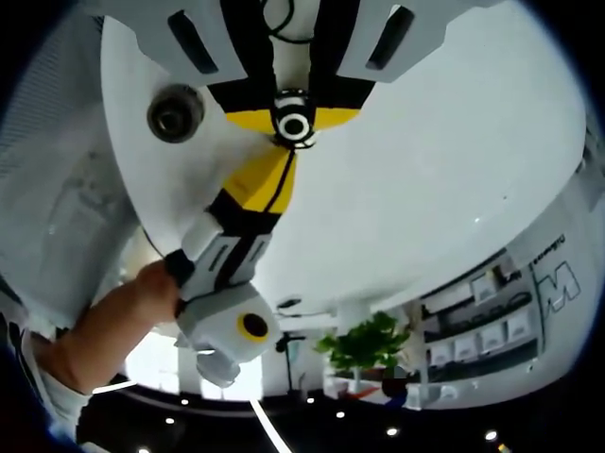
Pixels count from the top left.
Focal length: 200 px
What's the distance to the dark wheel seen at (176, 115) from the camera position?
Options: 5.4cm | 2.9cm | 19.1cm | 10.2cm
10.2cm

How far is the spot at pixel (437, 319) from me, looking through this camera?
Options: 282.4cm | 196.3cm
196.3cm

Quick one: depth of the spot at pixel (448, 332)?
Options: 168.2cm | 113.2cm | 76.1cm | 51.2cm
168.2cm

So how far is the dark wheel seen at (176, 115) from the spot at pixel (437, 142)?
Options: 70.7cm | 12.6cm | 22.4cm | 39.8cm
22.4cm

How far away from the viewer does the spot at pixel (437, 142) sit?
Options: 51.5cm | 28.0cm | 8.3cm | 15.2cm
15.2cm

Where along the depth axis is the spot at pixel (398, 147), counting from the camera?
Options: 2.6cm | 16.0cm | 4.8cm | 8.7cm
16.0cm

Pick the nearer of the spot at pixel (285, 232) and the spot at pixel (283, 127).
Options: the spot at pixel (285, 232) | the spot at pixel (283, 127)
the spot at pixel (283, 127)

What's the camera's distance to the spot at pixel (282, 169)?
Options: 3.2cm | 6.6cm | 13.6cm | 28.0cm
13.6cm

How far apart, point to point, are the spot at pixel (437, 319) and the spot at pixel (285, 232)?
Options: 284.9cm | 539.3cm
284.9cm

